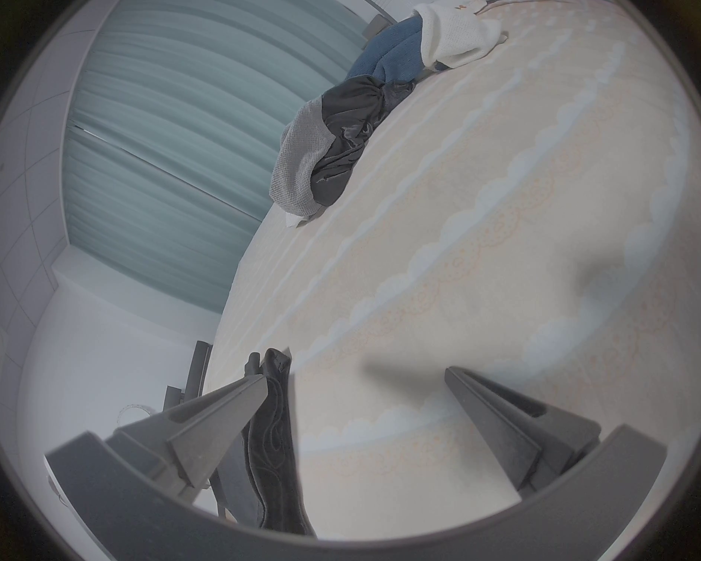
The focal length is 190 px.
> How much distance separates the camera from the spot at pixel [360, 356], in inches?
4.8in
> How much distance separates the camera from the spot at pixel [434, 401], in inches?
3.0in
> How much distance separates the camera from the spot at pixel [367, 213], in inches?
7.2in
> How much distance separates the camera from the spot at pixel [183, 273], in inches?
69.2in
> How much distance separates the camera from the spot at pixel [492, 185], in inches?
3.5in
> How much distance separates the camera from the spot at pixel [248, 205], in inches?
56.8in
